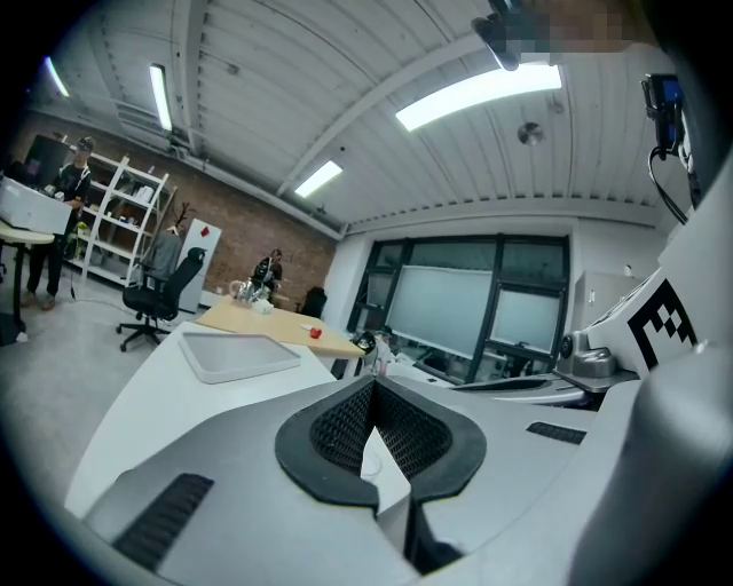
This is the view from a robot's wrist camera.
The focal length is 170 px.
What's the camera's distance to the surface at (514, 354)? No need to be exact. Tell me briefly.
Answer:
The depth is 5 ft.
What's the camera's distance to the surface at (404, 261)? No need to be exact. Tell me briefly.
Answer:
The depth is 11 ft.
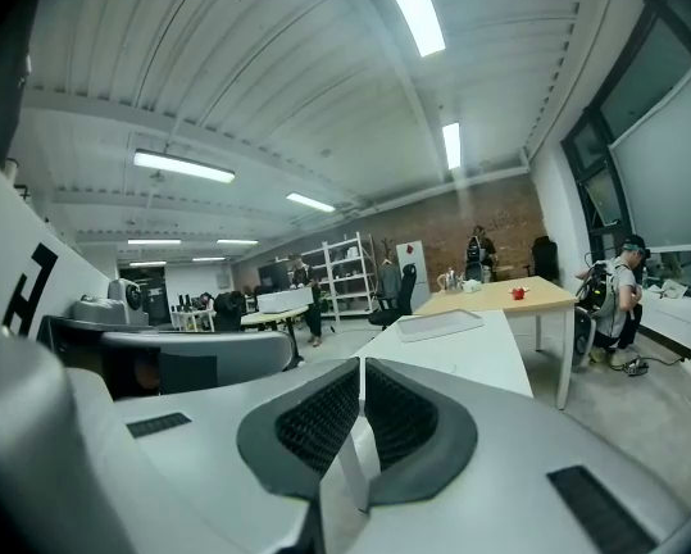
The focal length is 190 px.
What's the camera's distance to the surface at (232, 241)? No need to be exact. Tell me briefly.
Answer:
The depth is 16 ft.
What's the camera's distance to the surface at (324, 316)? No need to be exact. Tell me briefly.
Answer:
The depth is 17 ft.
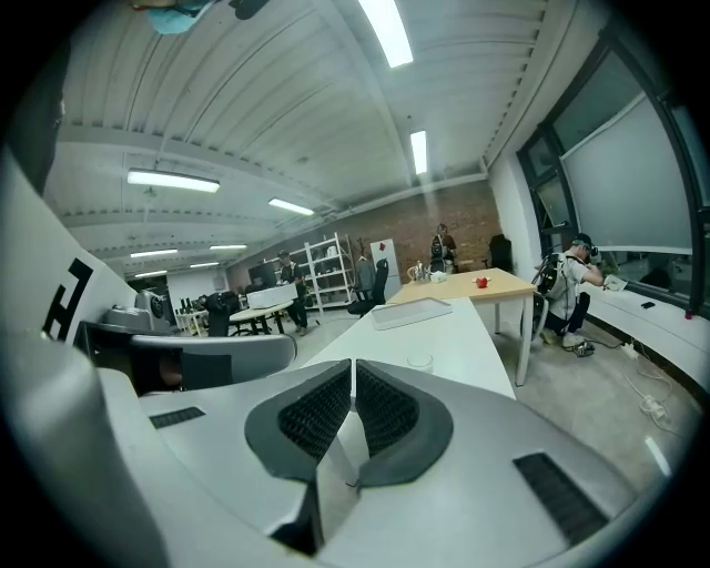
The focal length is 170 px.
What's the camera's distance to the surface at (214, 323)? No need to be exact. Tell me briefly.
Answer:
The depth is 4 ft.
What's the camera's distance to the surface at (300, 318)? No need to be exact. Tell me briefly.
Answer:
The depth is 10 ft.
